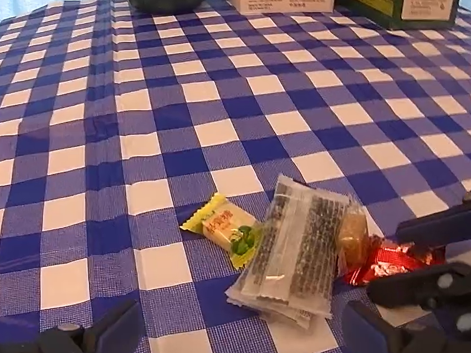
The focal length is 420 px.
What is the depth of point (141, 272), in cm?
21.0
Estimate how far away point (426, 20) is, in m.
0.485
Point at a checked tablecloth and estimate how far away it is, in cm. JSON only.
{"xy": [199, 88], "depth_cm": 34.2}
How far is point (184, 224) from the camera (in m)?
0.232
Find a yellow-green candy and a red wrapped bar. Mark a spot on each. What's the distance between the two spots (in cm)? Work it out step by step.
Yellow-green candy: pixel (224, 227), depth ≈ 22.1 cm
Red wrapped bar: pixel (398, 257), depth ≈ 20.2 cm
Offset in the image plane ≈ 9.1 cm
Depth offset = 22.1 − 20.2 = 1.9 cm
Total distance = √(offset in the image plane² + depth offset²) = √(9.1² + 1.9²) = 9.3 cm
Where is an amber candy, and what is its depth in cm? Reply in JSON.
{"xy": [351, 233], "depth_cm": 20.4}
